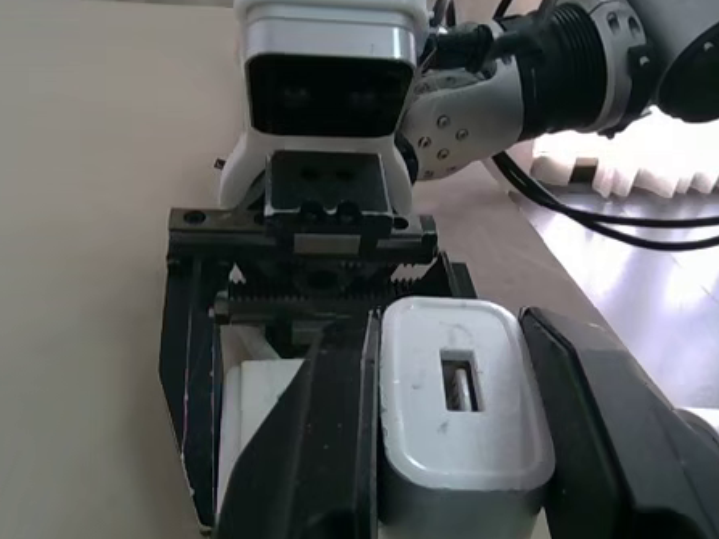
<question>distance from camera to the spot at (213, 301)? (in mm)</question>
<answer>That's 186 millimetres.</answer>
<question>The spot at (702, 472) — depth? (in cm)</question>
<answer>The camera is 6 centimetres from the spot at (702, 472).</answer>
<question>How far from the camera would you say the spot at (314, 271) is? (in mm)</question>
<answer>193 millimetres from the camera.</answer>
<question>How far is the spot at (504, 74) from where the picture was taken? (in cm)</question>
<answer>That's 28 centimetres.</answer>
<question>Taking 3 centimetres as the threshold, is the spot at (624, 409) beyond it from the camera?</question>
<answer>yes</answer>
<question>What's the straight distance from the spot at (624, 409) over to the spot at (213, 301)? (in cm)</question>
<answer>Around 14 centimetres.</answer>
